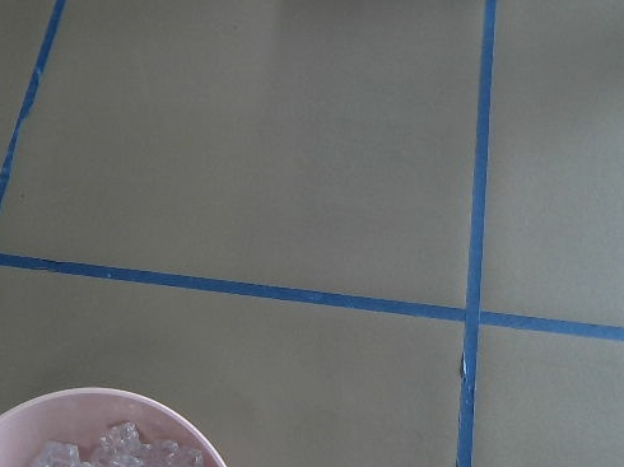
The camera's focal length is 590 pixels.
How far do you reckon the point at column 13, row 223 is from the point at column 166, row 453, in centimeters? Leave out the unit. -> 24.2
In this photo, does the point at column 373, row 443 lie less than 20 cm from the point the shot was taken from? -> nope
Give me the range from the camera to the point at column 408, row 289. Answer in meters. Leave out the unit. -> 0.462
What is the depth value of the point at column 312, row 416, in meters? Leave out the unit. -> 0.432
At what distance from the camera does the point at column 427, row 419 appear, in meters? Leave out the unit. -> 0.429
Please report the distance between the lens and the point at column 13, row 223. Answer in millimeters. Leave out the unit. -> 492
